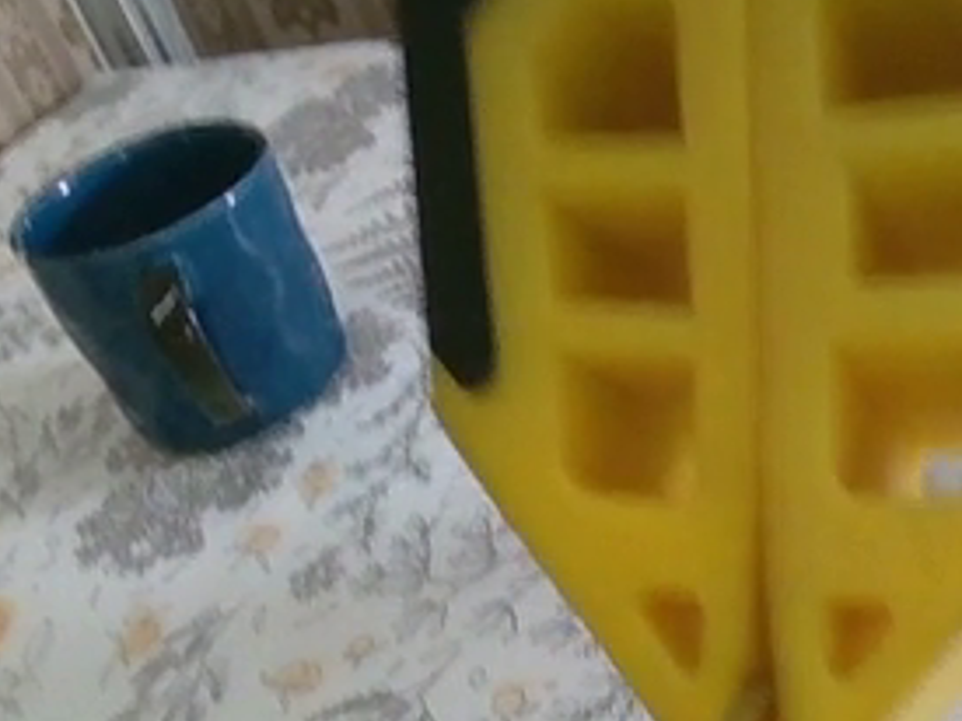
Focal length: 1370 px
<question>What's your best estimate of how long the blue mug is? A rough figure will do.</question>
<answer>117 millimetres</answer>
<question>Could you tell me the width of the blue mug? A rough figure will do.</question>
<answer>82 millimetres</answer>
